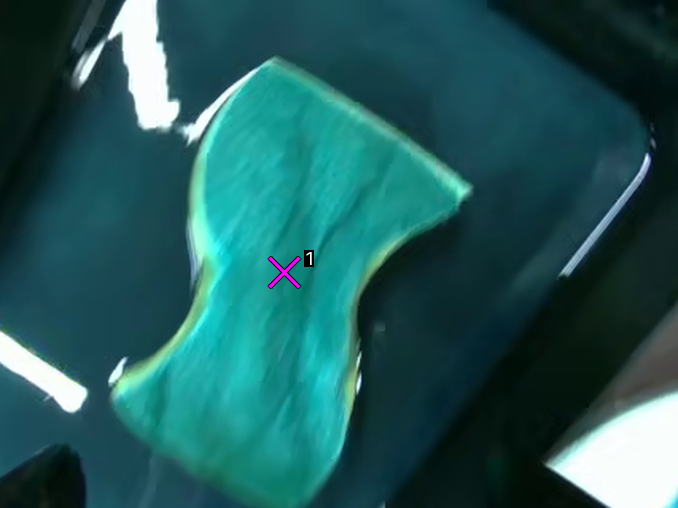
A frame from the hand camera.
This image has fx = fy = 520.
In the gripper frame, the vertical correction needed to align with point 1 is 1.4 cm up.
